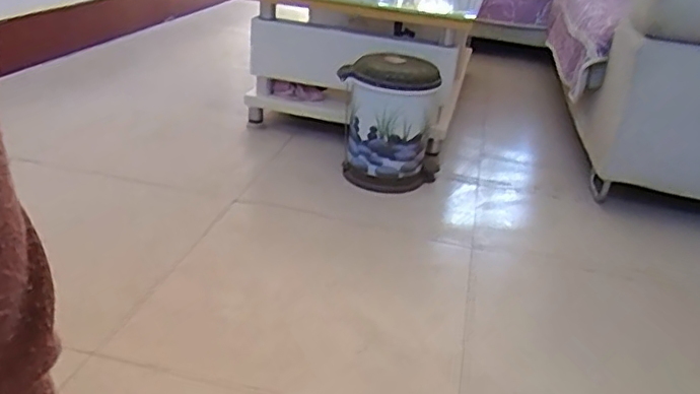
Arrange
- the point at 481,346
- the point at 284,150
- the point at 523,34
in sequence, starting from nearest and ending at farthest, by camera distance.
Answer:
the point at 481,346 → the point at 284,150 → the point at 523,34

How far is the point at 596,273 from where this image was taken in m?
1.427

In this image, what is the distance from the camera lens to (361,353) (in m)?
1.054

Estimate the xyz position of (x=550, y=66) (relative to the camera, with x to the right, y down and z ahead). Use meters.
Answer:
(0.807, -0.525, 2.461)

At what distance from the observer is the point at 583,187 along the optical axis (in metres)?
1.733

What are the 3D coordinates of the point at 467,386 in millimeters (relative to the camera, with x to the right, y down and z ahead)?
(200, 323, 1042)

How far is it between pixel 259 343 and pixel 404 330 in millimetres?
266

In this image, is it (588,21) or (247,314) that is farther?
(588,21)

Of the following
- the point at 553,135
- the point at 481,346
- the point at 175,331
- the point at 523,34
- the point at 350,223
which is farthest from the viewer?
the point at 523,34

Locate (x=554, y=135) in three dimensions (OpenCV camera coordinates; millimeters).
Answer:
(703, -211, 2101)

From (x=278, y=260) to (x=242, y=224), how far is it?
220mm

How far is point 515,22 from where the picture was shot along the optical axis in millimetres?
2665

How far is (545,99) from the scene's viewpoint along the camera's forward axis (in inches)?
94.17

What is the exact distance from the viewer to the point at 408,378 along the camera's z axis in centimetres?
101.2

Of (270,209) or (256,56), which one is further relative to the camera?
(256,56)

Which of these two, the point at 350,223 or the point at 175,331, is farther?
the point at 350,223

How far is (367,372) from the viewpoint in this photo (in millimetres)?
1018

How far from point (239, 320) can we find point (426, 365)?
0.352 metres

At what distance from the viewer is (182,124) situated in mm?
2671

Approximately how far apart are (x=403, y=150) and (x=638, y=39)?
0.615 m

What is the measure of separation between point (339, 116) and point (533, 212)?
2.054 ft

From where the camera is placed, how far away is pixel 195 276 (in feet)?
4.362

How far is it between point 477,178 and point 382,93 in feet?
1.261
